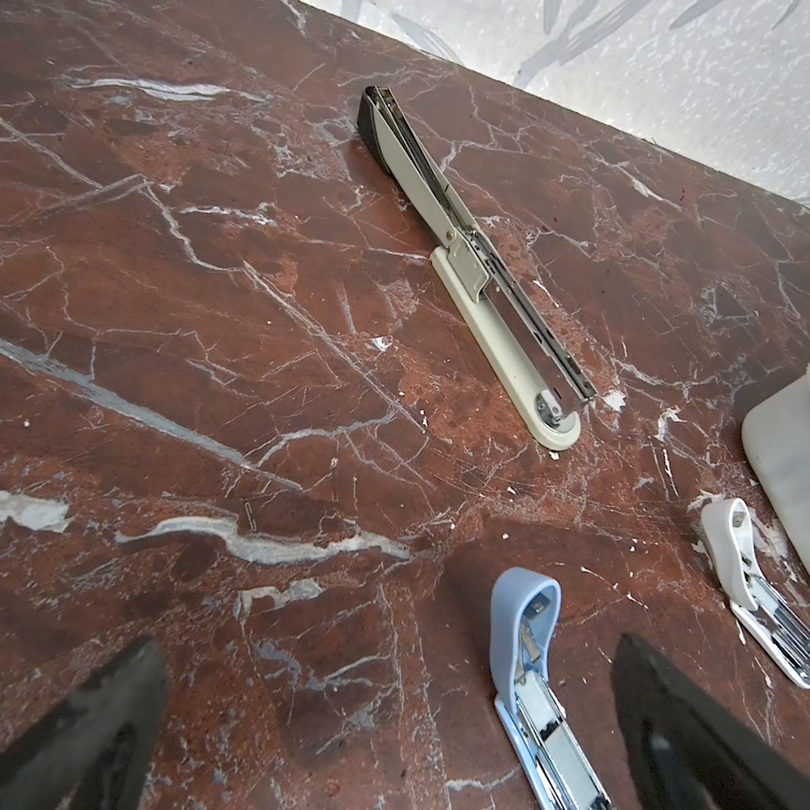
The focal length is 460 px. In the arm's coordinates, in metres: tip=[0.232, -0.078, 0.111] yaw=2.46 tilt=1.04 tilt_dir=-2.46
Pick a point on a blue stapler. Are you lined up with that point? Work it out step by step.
Blue stapler: at (520, 632)
Going straight down, the gripper lands at: (294, 682)
Error right in the image ≈ 0.084 m
Error up in the image ≈ 0.015 m
Image right, in the arm's axes = (cos(yaw), sin(yaw)) = (cos(2.46), sin(2.46)) = (-0.777, 0.630)
Image up, in the arm's axes = (-sin(yaw), cos(yaw)) = (-0.630, -0.777)
Move = error right × image right + error up × image up = 0.084 × (-0.777, 0.630) + 0.015 × (-0.630, -0.777) = (-0.075, 0.041) m
Target = tip + move = (0.232, -0.078) + (-0.075, 0.041) = (0.157, -0.037) m
Distance to move = √((-0.075)² + 0.041²) = 0.085 m
Lined up (within 0.02 m)? 0.085 ≥ 0.02, so no
